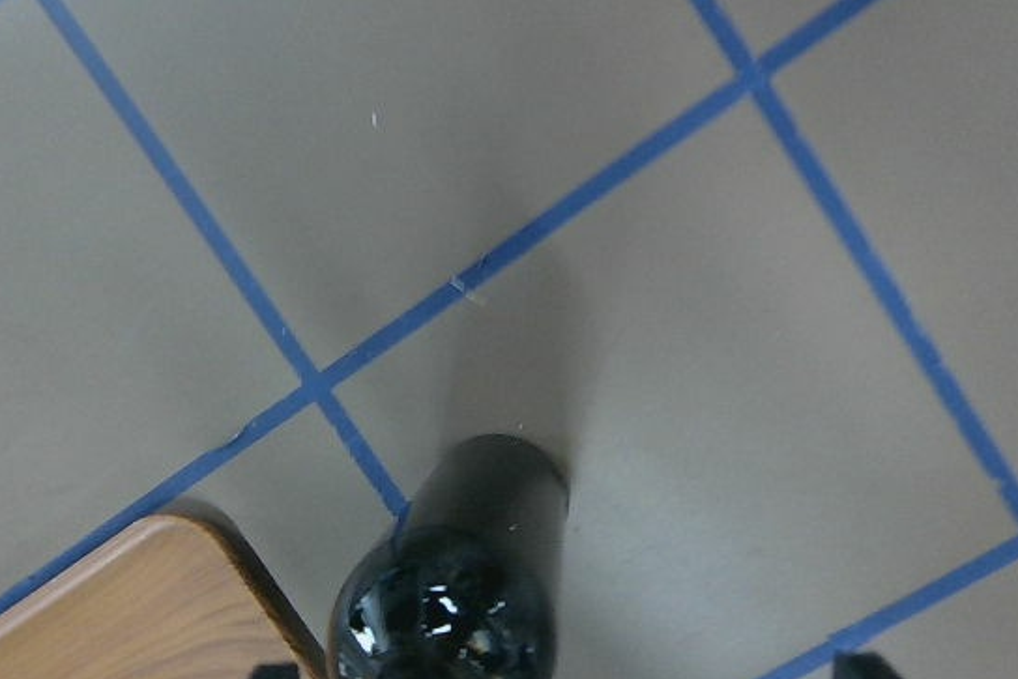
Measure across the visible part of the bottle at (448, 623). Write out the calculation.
Physical span ≈ 6.8 cm
Edges: (334, 613), (554, 634)
Span in pixels = √((554 − 334)² + (634 − 613)²) = 221 px
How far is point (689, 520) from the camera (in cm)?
41.2
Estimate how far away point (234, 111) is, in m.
0.410
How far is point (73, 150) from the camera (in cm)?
42.3
